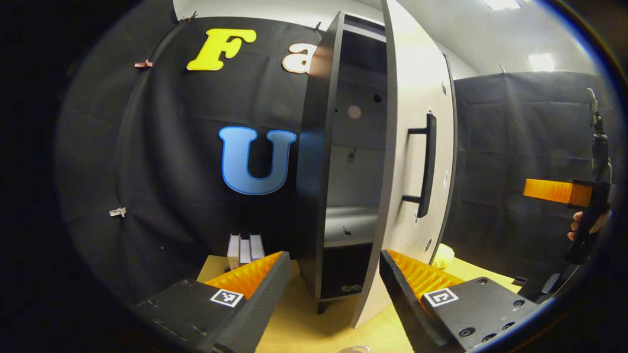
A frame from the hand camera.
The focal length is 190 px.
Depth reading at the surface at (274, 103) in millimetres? 738
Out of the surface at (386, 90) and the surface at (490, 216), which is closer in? surface at (386, 90)
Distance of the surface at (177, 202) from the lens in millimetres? 636
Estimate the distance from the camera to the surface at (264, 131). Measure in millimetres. 734
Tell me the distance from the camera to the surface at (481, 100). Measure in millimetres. 840
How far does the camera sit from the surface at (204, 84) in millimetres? 621
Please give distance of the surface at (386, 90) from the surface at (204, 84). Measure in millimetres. 792
